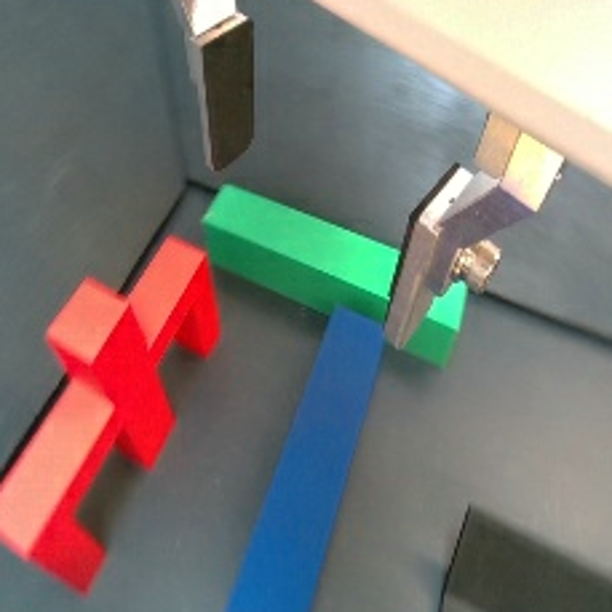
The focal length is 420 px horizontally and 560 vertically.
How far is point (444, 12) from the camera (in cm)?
6.4
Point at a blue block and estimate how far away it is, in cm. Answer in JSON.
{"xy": [271, 602], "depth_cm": 20.4}
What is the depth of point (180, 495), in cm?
26.8
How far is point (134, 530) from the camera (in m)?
0.259
